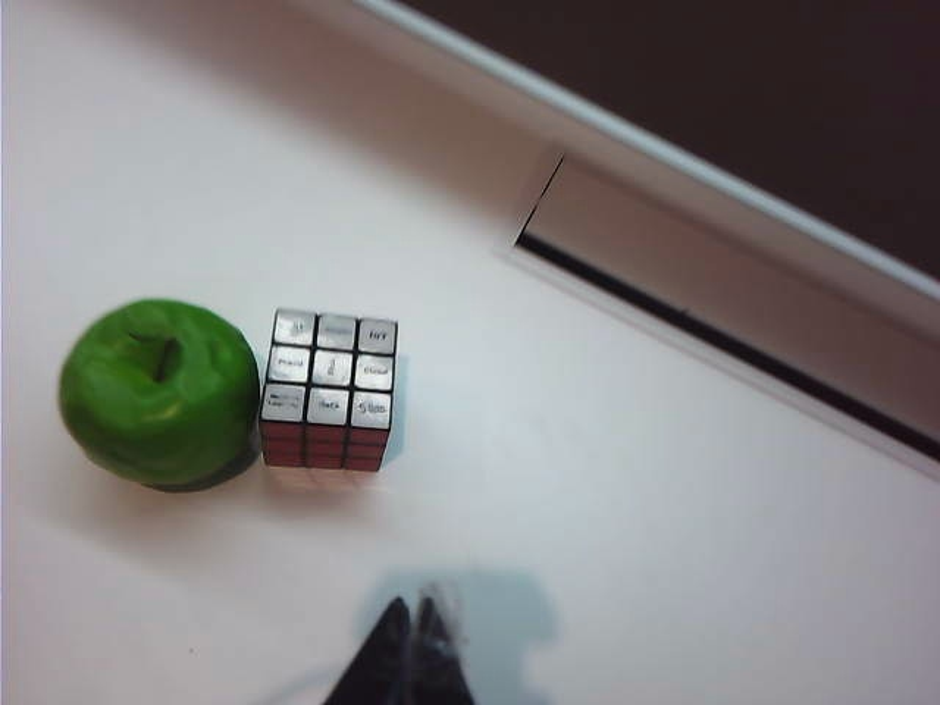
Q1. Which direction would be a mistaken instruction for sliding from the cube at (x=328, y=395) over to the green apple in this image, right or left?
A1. right

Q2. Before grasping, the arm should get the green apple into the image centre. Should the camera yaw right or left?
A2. left

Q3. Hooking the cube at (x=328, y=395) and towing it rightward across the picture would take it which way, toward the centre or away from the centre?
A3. toward the centre

